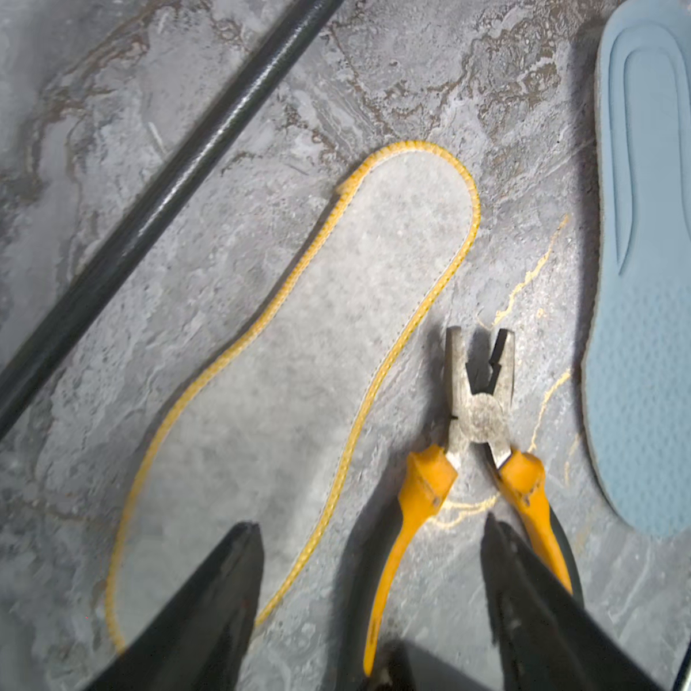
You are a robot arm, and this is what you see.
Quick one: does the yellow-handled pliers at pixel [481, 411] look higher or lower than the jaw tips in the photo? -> higher
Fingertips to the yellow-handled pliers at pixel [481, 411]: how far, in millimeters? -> about 86 mm
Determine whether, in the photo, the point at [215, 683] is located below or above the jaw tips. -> below
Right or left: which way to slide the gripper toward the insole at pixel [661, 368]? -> right
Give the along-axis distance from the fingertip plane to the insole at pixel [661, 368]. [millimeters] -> about 101 mm
